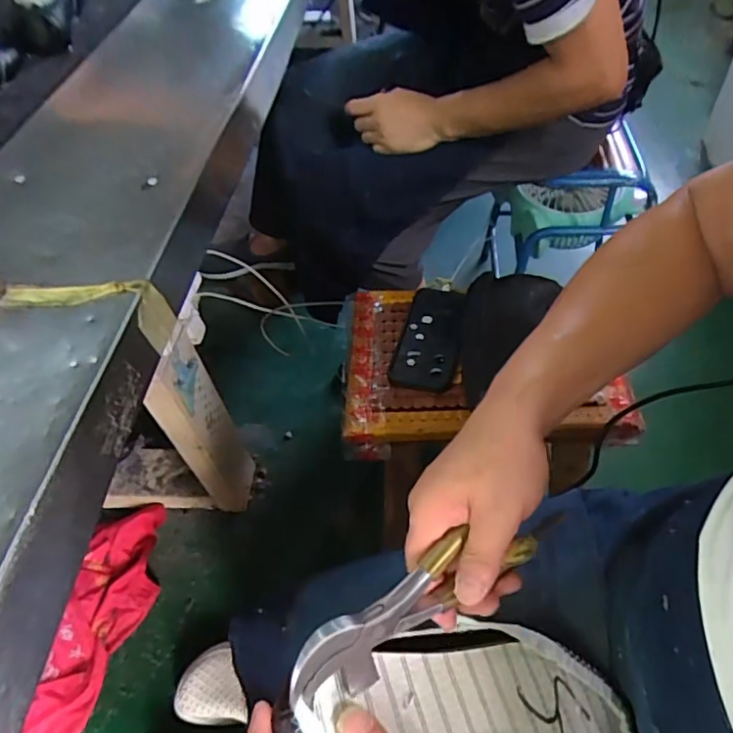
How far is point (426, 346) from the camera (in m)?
0.719
